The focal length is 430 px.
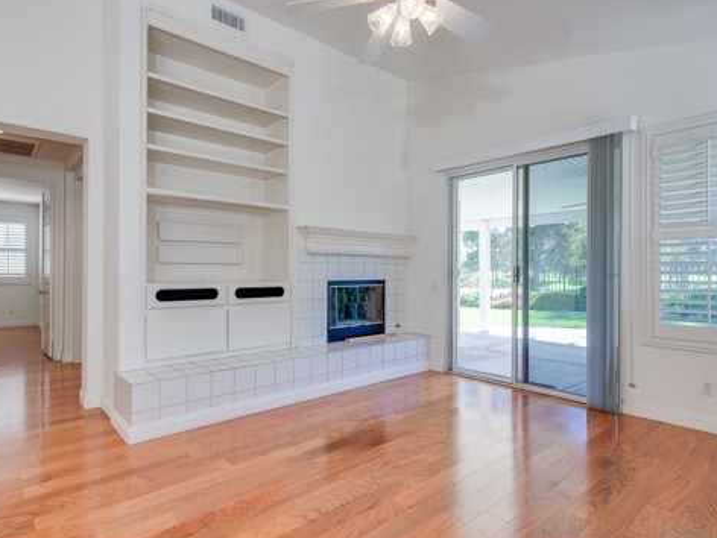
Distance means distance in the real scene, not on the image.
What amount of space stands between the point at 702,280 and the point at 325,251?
2.71 meters

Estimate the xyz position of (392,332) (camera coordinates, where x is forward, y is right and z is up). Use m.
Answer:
(4.59, 0.34, -0.67)

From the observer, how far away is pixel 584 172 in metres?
3.66

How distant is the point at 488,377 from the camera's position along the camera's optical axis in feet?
13.7

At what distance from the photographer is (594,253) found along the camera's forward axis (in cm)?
344

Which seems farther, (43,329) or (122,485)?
(43,329)

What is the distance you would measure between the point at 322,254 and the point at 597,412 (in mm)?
2477

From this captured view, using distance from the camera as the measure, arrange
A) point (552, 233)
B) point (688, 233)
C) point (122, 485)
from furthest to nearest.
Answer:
point (552, 233) > point (688, 233) > point (122, 485)

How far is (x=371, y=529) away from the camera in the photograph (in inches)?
68.9

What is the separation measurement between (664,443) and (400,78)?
3891mm

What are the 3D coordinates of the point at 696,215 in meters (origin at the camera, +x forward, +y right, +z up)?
(3.10, 2.24, 0.36)

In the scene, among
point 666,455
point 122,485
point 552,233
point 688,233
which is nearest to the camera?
point 122,485

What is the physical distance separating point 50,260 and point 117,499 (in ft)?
12.7

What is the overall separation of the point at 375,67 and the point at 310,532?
4.11 meters

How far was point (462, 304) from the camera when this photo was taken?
4459 millimetres

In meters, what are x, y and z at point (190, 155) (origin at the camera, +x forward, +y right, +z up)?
(3.13, -1.28, 0.86)

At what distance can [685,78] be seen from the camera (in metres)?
3.13

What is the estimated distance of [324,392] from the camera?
11.6ft

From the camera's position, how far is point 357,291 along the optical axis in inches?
170

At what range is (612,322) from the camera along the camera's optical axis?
11.0 ft

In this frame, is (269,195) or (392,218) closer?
(269,195)

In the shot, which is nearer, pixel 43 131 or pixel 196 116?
pixel 43 131

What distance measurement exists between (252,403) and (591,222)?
2.89 m
